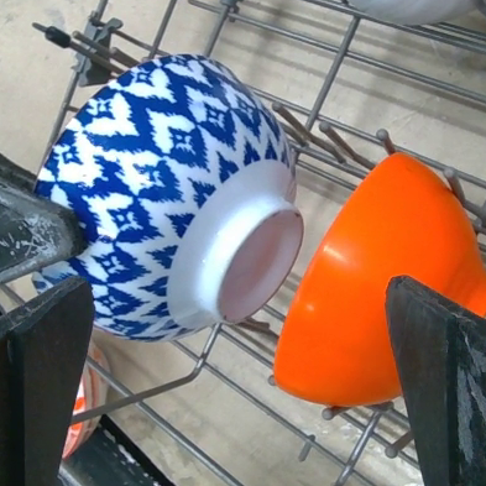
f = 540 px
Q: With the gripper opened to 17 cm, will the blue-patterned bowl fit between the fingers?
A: Yes
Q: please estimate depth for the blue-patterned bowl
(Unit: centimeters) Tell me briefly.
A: I'd estimate 16 cm.
